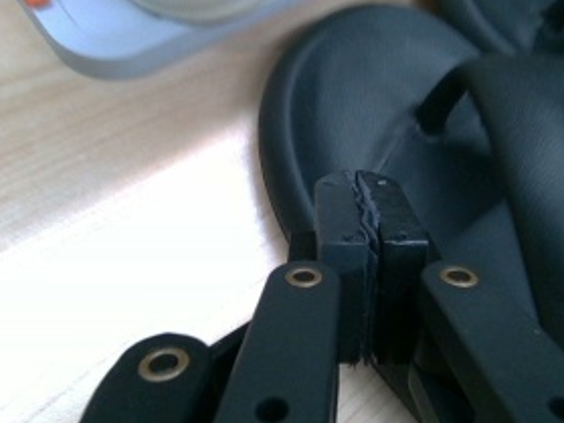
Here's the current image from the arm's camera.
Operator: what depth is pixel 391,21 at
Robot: Roughly 169 mm from the viewpoint.
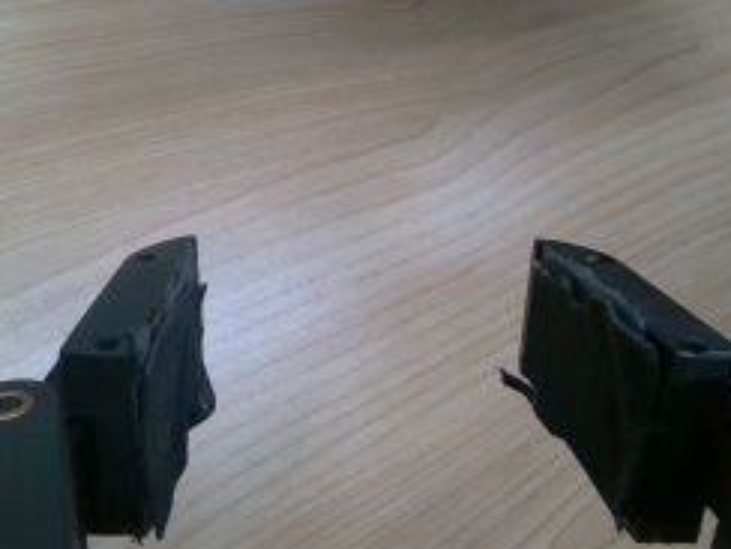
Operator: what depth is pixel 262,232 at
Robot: Roughly 183 mm from the viewpoint.
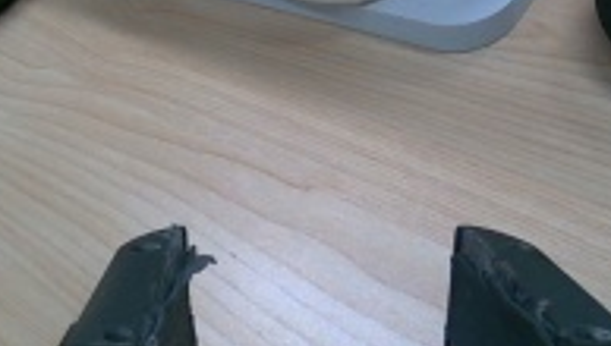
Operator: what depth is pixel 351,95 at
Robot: Roughly 255 mm from the viewpoint.
